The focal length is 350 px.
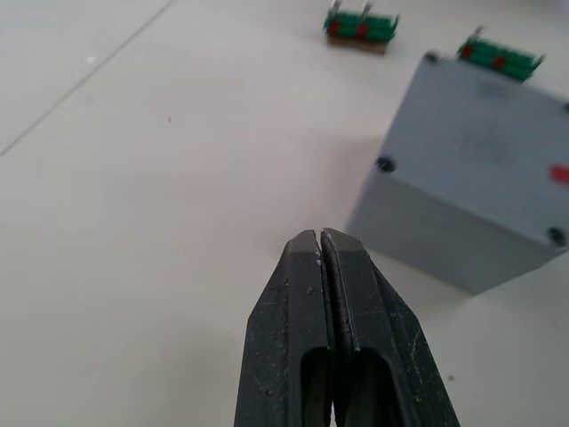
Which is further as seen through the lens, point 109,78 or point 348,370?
point 109,78

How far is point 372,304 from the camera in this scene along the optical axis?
0.207 ft

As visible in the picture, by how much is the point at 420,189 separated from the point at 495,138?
0.05m

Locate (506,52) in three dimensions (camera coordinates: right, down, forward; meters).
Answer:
(0.138, -0.097, 0.216)

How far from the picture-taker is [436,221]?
0.13 meters

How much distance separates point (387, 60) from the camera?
0.24 m

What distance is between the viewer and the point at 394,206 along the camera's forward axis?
5.38 inches

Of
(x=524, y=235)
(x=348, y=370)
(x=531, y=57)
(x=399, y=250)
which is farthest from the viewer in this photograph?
(x=531, y=57)

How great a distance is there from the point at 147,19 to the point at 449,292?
0.27m

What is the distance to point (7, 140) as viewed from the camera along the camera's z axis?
19.7 centimetres

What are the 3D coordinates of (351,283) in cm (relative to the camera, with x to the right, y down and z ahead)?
(1.3, 1.4, 6.7)

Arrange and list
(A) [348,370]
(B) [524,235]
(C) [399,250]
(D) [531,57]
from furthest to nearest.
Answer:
(D) [531,57] → (C) [399,250] → (B) [524,235] → (A) [348,370]

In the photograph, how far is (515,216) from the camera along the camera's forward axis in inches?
4.75

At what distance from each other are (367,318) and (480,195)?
0.09m

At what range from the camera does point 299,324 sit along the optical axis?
60mm

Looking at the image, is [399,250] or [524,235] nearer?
[524,235]

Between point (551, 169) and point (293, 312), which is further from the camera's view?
point (551, 169)

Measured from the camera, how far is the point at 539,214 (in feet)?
0.40

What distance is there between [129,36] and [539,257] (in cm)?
27.4

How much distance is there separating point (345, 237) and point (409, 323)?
0.03 metres

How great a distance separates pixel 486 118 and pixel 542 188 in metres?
0.04

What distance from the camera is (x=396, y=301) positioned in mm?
66

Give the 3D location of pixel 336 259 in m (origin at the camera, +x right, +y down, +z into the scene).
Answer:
(0.011, 0.010, 0.073)
